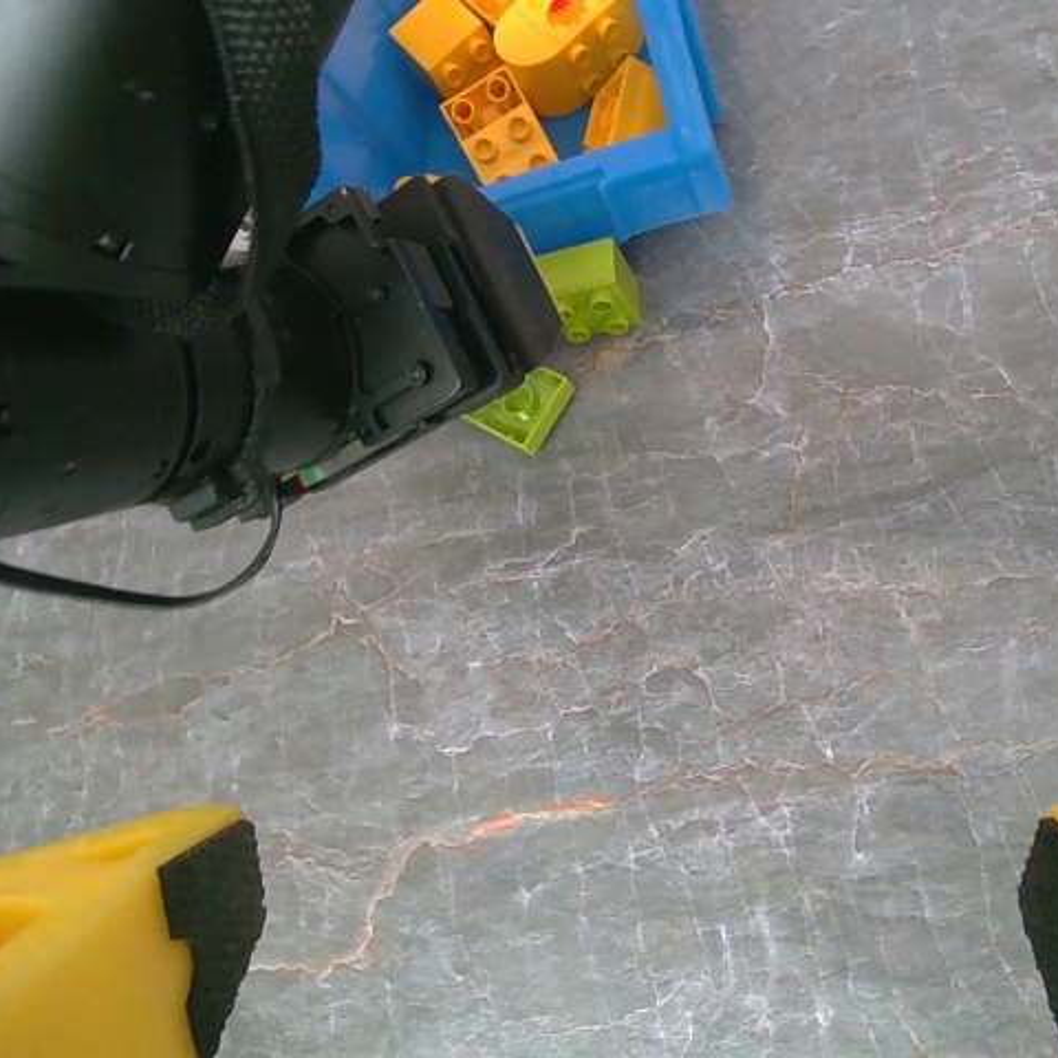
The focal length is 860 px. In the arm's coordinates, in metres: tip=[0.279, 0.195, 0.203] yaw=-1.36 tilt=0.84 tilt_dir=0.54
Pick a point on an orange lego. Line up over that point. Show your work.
Orange lego: pixel (499, 131)
Going straight down, the gripper lands at: (850, 828)
Offset right in the image ≈ -0.112 m
Offset up in the image ≈ 0.264 m
Image right, in the arm's axes = (cos(yaw), sin(yaw)) = (cos(-1.36), sin(-1.36)) = (0.209, -0.978)
Image up, in the arm's axes = (-sin(yaw), cos(yaw)) = (0.978, 0.209)
Move = offset right * image right + offset up * image up = -0.112 * (0.209, -0.978) + 0.264 * (0.978, 0.209) = (0.235, 0.165) m
New position = tip + move = (0.279, 0.195) + (0.235, 0.165) = (0.514, 0.360) m
Distance to move = sqrt(0.235^2 + 0.165^2) = 0.287 m
Lined up before moving (within 0.02 m)? 0.287 >= 0.02, so no
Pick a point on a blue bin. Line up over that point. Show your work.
Blue bin: pixel (386, 131)
Going straight down, the gripper lands at: (850, 828)
Offset right in the image ≈ -0.165 m
Offset up in the image ≈ 0.279 m
Image right, in the arm's axes = (cos(yaw), sin(yaw)) = (cos(-1.36), sin(-1.36)) = (0.209, -0.978)
Image up, in the arm's axes = (-sin(yaw), cos(yaw)) = (0.978, 0.209)
Move = offset right * image right + offset up * image up = -0.165 * (0.209, -0.978) + 0.279 * (0.978, 0.209) = (0.238, 0.220) m
New position = tip + move = (0.279, 0.195) + (0.238, 0.220) = (0.517, 0.415) m
Distance to move = sqrt(0.238^2 + 0.220^2) = 0.324 m
Lined up before moving (within 0.02 m)? 0.324 >= 0.02, so no
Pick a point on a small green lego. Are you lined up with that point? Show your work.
Small green lego: pixel (527, 413)
Going straight down, the gripper lands at: (850, 828)
Offset right in the image ≈ -0.107 m
Offset up in the image ≈ 0.150 m
Image right, in the arm's axes = (cos(yaw), sin(yaw)) = (cos(-1.36), sin(-1.36)) = (0.209, -0.978)
Image up, in the arm's axes = (-sin(yaw), cos(yaw)) = (0.978, 0.209)
Move = offset right * image right + offset up * image up = -0.107 * (0.209, -0.978) + 0.150 * (0.978, 0.209) = (0.124, 0.136) m
New position = tip + move = (0.279, 0.195) + (0.124, 0.136) = (0.403, 0.331) m
Distance to move = sqrt(0.124^2 + 0.136^2) = 0.184 m
Lined up (within 0.02 m)? 0.184 >= 0.02, so no
